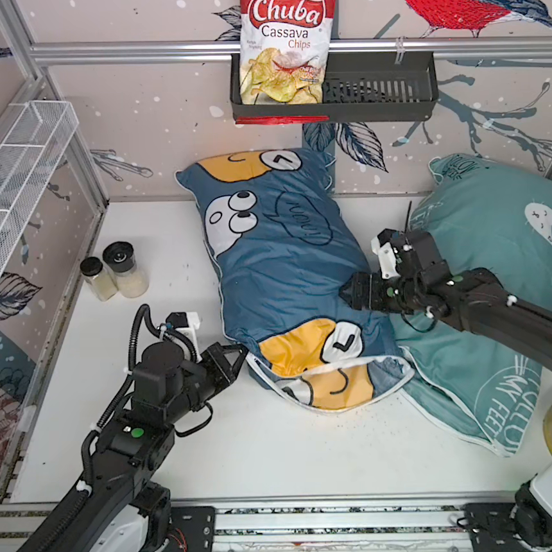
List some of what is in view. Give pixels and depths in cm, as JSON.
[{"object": "large black-lid spice jar", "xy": [119, 255], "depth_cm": 97.1}, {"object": "small black-lid spice jar", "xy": [91, 267], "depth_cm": 97.5}, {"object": "red Chuba chips bag", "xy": [289, 18], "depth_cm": 84.2}, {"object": "black wire shelf basket", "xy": [339, 86], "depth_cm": 107.8}]
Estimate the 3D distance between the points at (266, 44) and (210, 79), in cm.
21.6
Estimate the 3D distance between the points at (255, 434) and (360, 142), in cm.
72.1
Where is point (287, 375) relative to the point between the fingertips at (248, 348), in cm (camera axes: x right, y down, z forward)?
6.9, 5.2, 1.7
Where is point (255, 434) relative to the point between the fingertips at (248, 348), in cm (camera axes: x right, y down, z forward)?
1.0, 16.8, 3.9
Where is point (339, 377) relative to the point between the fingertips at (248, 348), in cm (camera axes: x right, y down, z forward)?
16.9, 7.9, 9.5
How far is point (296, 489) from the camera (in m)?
0.81
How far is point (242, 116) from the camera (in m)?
0.93
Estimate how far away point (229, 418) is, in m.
0.88
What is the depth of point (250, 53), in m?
0.88
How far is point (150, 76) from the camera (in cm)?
102.4
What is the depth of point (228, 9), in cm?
92.1
